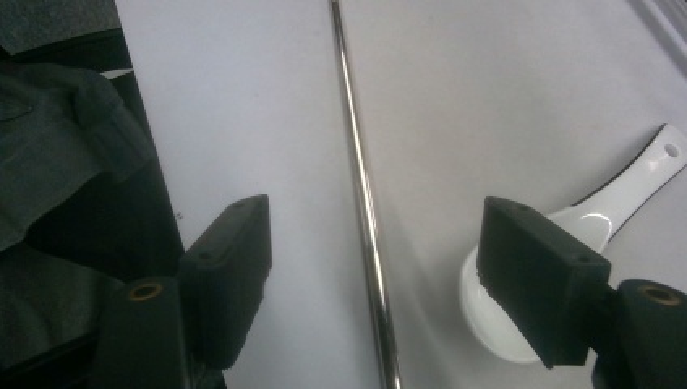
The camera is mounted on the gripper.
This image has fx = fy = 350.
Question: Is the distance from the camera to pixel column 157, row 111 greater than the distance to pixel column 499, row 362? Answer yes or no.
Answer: yes

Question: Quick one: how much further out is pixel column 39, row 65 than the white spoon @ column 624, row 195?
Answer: 104 millimeters

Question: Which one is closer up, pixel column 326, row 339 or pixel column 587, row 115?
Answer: pixel column 326, row 339

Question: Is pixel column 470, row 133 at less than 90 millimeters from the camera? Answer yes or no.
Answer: no

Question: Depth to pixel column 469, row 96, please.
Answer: 161 millimeters

